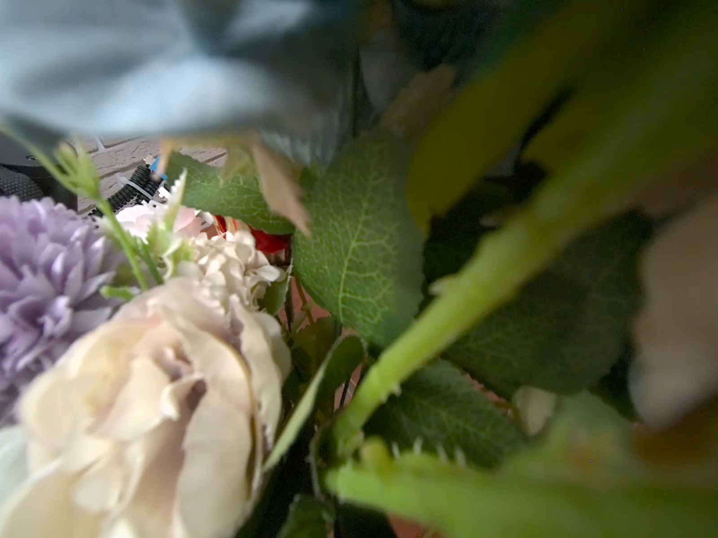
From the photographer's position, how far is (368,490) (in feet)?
0.22

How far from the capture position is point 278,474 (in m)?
0.07

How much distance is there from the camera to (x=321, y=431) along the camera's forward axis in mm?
80

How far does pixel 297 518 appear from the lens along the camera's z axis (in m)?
0.06

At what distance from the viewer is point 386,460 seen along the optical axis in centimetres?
7.2

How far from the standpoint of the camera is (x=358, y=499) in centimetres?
6.7

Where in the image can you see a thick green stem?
[445, 317]

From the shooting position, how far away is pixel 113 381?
0.202ft
